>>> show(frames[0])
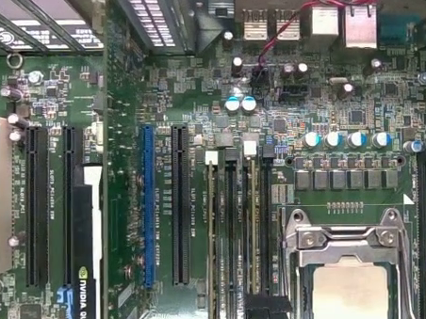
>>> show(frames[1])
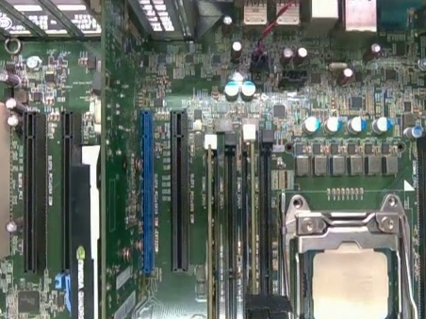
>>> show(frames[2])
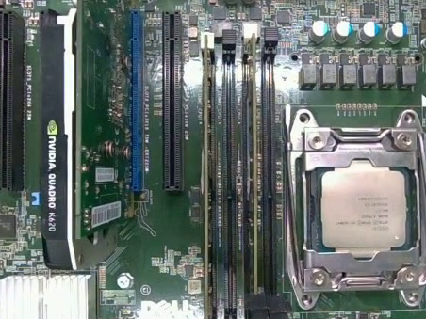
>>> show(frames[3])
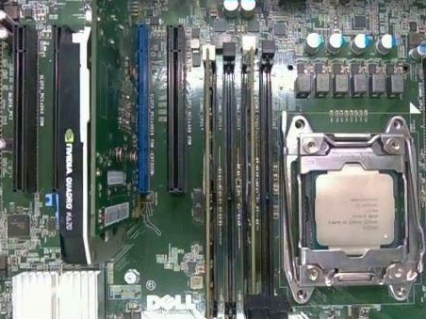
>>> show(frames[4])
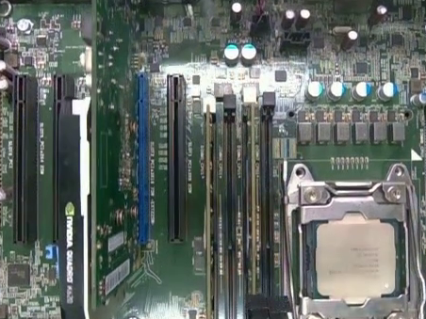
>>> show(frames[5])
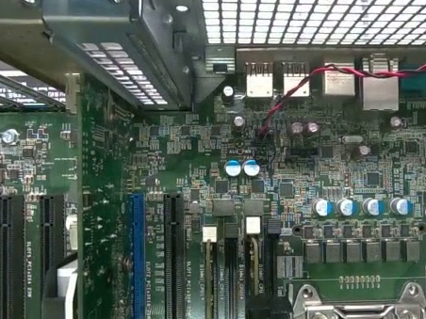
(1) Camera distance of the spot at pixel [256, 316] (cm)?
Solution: Roughly 13.8 centimetres from the viewpoint.
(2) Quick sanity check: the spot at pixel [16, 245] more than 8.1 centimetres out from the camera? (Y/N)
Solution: Y
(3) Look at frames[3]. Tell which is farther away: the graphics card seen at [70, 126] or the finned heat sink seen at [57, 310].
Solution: the finned heat sink
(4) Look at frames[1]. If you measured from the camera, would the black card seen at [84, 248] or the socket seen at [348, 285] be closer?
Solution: The nearer one is the black card.
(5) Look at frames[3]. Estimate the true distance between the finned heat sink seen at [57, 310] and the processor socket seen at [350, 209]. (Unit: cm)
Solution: Just about 16.2 centimetres.
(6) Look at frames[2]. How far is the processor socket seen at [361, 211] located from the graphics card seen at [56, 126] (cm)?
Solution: Somewhere around 14.2 centimetres.
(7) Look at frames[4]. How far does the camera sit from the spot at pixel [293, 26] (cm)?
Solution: Roughly 20.8 centimetres.
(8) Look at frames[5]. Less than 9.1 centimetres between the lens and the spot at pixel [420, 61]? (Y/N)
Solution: N
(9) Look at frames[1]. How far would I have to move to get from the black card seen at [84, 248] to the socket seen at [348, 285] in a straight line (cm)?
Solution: Around 14.2 centimetres, point to point.
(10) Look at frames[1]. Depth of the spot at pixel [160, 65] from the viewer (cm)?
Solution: Maybe 22.2 centimetres.
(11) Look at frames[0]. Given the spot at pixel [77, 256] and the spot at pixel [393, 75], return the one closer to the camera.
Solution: Closer: the spot at pixel [77, 256]
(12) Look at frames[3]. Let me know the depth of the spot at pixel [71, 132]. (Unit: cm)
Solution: The camera is 14.0 centimetres from the spot at pixel [71, 132].
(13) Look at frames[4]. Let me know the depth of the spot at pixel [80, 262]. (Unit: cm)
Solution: I'd say 13.8 centimetres.
